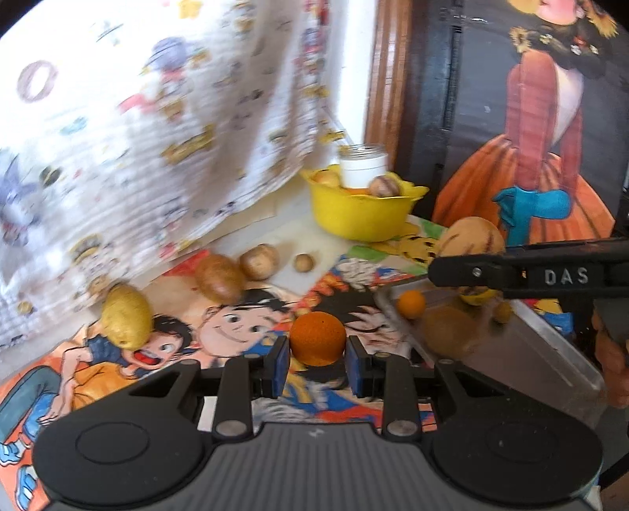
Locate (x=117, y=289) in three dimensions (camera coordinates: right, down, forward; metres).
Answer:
(-0.193, 0.017, 0.234)

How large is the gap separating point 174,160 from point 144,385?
237mm

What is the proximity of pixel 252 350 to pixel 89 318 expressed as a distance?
0.613 feet

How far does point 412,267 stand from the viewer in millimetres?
437

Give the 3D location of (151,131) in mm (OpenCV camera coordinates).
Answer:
(-146, -124, 204)

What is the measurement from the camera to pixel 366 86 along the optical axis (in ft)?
1.742

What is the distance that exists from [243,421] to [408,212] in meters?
0.457

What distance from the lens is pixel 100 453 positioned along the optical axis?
4.0cm

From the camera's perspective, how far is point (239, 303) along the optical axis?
328 millimetres

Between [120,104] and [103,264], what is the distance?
5.63 inches

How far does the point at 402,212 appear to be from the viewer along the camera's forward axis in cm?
45.3

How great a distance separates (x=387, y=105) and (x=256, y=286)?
45.9cm

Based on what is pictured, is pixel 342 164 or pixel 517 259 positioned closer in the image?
pixel 517 259

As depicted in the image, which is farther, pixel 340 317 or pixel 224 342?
pixel 340 317

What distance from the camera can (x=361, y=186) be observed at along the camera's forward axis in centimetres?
44.9

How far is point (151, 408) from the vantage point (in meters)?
0.061

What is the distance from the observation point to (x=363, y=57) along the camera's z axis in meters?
0.501

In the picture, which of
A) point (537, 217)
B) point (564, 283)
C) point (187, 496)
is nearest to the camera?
point (187, 496)

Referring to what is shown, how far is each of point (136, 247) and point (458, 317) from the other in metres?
0.328

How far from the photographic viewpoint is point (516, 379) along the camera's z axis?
0.244 meters

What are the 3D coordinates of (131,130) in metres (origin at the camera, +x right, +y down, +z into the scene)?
(-0.155, -0.118, 0.186)

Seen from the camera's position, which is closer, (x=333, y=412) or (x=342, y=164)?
(x=333, y=412)

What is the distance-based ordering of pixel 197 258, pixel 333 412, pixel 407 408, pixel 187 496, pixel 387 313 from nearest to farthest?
1. pixel 187 496
2. pixel 407 408
3. pixel 333 412
4. pixel 387 313
5. pixel 197 258
